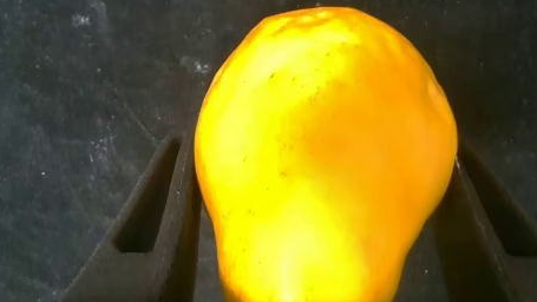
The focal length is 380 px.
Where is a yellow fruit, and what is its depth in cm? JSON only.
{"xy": [327, 133], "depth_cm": 7.1}
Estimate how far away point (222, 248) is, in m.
0.076
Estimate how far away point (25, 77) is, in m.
0.123
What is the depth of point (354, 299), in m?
0.065
